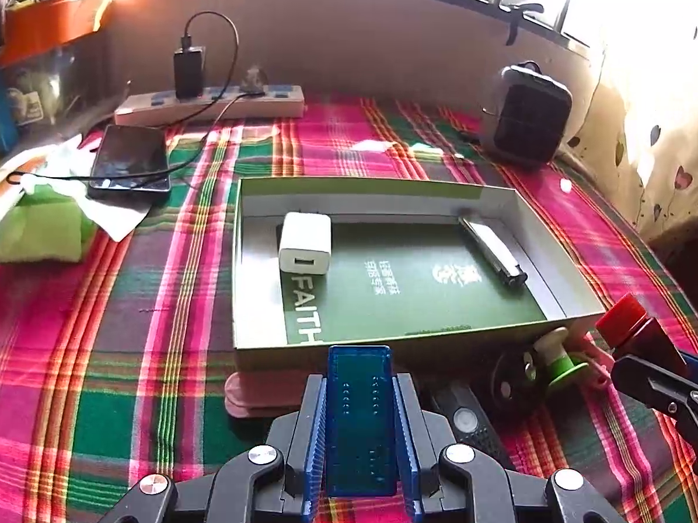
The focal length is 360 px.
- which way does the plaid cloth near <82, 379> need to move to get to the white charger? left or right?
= right
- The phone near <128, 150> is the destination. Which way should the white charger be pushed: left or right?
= left
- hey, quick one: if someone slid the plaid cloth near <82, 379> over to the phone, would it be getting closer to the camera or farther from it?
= farther
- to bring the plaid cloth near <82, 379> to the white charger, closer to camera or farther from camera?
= farther
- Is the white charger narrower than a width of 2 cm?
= Nope.
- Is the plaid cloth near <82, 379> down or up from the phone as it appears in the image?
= down
